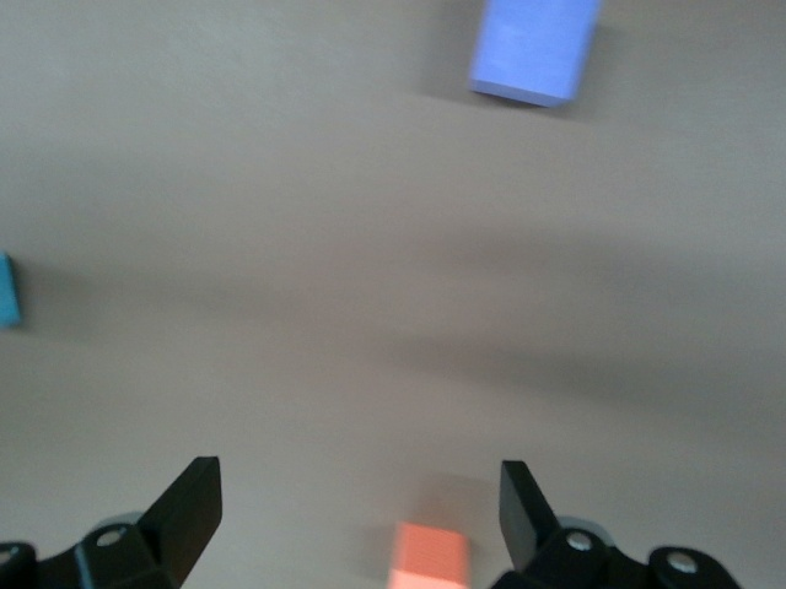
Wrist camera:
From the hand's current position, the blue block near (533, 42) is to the right.
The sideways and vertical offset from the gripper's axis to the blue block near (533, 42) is 9.2 cm to the right and 19.4 cm up.
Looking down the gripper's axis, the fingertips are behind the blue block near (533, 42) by 13.4 cm.
